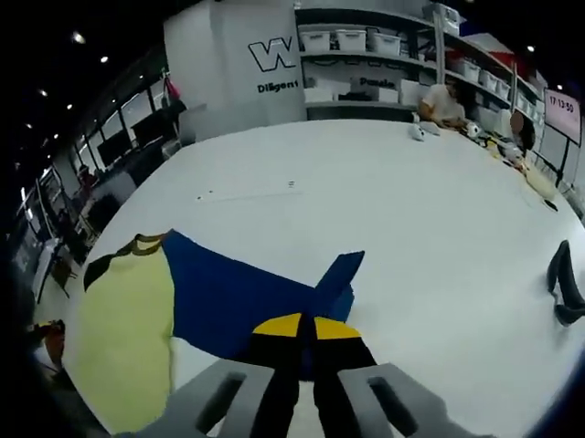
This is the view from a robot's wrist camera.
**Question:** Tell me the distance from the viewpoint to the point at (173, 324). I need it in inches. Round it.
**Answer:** 8 in

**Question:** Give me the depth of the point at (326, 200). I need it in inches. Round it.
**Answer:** 14 in

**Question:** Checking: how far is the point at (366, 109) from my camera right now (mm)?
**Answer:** 1941 mm

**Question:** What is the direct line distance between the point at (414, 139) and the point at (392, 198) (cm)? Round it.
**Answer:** 45 cm

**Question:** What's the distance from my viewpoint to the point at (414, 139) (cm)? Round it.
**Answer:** 59 cm

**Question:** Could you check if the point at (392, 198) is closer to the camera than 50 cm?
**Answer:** yep

